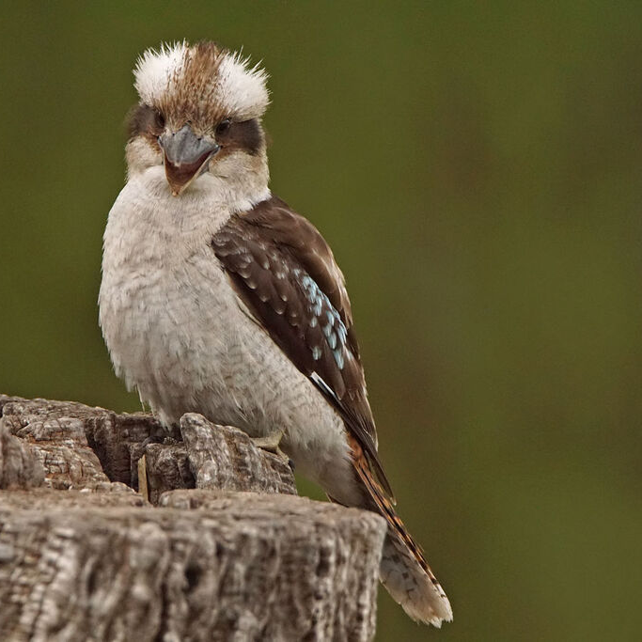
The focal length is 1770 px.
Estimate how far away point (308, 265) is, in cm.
114.4
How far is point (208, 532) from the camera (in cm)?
73.7
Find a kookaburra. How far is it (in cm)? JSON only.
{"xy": [238, 292], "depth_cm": 108.7}
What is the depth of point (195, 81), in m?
1.106
